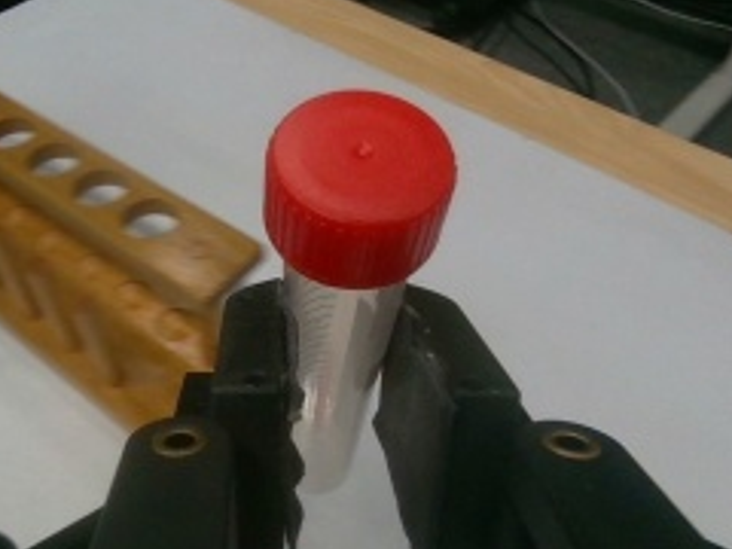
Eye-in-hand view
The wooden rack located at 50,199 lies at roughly 258mm from the camera.
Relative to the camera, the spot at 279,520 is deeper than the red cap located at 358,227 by 21mm.
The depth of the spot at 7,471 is 265mm.
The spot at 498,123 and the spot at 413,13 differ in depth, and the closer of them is the spot at 498,123.
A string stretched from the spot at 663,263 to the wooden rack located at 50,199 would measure 316mm.
